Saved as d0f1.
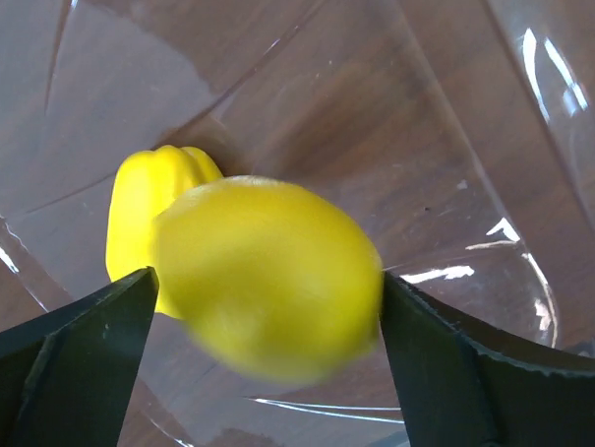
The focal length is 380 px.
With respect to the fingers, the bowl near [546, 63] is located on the right.
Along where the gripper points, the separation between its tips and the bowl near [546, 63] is 10cm.
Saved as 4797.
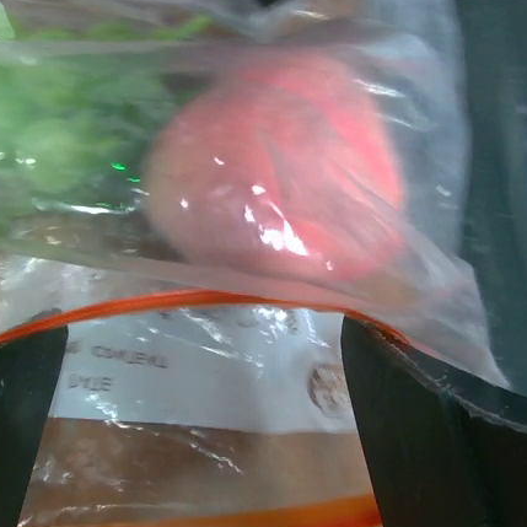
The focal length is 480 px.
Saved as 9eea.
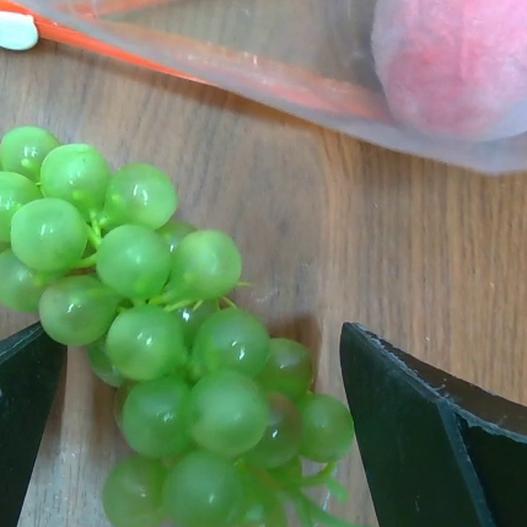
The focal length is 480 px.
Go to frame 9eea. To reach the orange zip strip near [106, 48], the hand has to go left.
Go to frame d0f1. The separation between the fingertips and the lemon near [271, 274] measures 3cm.
